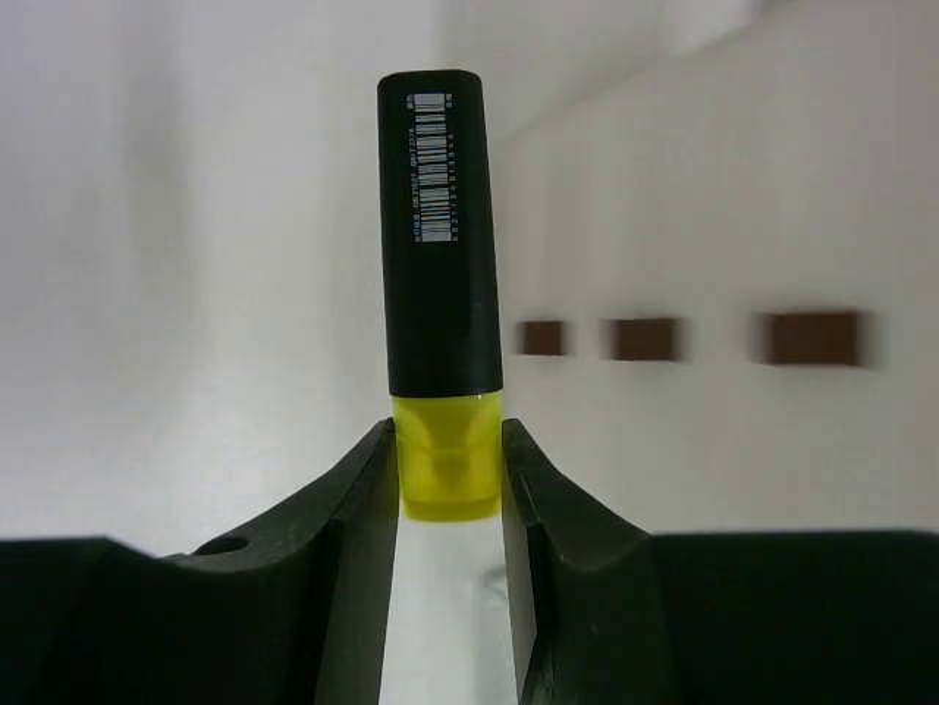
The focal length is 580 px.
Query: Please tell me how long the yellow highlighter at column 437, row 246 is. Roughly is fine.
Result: Approx. 4in
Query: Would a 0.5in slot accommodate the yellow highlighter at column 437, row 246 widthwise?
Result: No
